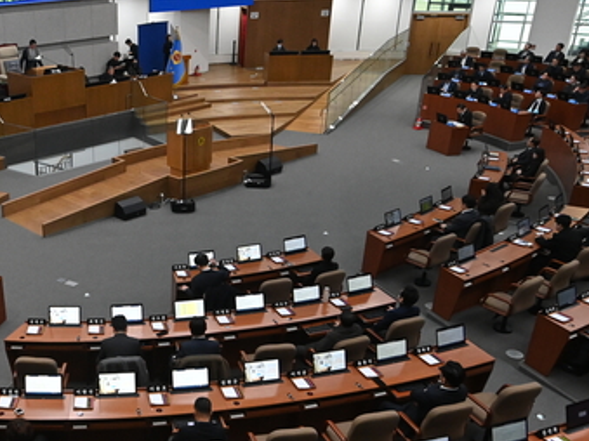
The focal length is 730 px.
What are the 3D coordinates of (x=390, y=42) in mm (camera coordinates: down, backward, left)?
(-5472, -25179, -2761)

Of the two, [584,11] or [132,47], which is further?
[584,11]

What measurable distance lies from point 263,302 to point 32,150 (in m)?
9.45

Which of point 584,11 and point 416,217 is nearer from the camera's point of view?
point 416,217

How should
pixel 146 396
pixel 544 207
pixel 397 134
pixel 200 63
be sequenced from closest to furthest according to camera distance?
1. pixel 146 396
2. pixel 544 207
3. pixel 397 134
4. pixel 200 63

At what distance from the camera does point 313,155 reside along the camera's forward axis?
58.9 ft

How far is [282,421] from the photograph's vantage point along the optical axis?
7.37 metres

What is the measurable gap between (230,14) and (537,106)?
38.0 feet

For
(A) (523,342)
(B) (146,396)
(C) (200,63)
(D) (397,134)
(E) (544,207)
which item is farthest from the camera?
(C) (200,63)

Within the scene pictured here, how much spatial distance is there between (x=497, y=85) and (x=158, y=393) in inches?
640

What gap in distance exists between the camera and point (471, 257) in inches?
439

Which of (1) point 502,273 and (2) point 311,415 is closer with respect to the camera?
(2) point 311,415

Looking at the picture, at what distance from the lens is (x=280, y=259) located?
10.9m

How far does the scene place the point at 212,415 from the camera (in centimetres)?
692

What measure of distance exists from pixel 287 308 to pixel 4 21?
41.4ft

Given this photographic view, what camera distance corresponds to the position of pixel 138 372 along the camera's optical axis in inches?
287

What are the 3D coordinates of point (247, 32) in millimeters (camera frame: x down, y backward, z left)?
(-6214, -25667, 1713)

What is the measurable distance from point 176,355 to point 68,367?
56.0 inches

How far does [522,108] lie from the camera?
1980 centimetres

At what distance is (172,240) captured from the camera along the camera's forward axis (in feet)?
42.3

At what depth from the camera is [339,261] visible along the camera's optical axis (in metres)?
12.3

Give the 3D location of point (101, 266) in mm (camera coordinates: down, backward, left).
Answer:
(726, -11586, 3120)

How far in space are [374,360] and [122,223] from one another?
699 cm
